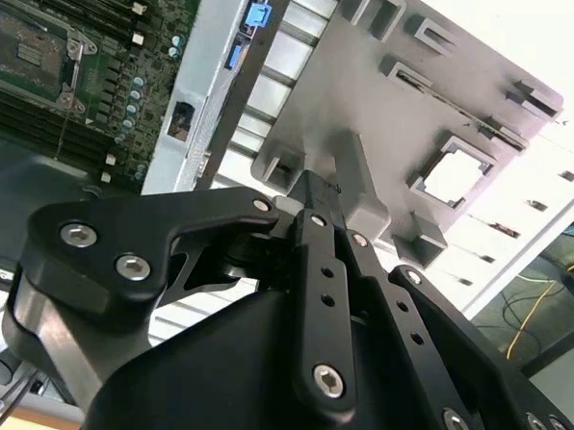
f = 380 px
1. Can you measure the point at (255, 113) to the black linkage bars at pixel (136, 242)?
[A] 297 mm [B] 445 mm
[A] 297 mm
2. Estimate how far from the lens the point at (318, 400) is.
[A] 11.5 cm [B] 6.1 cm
[B] 6.1 cm
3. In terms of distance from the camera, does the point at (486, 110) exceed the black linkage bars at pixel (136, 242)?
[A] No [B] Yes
[B] Yes
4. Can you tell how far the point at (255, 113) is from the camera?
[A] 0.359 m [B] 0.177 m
[A] 0.359 m
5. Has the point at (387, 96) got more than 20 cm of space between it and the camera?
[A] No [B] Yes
[B] Yes
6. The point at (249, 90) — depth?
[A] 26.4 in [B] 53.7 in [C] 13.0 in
[C] 13.0 in
